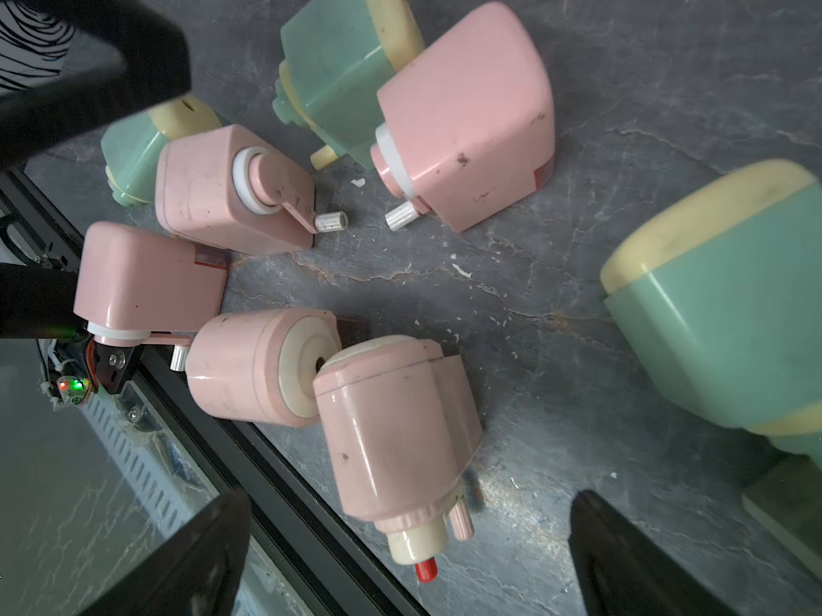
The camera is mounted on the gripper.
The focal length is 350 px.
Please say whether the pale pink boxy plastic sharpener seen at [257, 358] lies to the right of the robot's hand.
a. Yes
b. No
b
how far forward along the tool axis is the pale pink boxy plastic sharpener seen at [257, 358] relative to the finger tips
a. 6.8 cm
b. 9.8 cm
a
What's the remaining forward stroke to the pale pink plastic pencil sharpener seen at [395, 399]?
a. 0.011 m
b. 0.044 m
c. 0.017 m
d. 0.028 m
b
